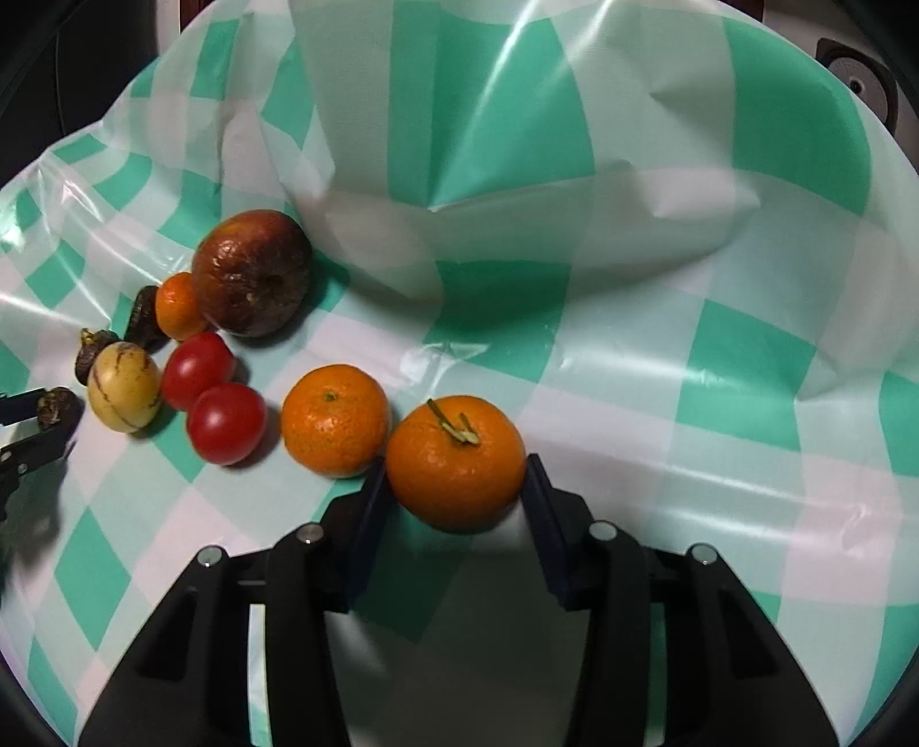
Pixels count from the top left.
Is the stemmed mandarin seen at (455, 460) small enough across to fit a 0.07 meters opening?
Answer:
yes
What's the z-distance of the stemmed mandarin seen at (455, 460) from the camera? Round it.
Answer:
roughly 10 centimeters
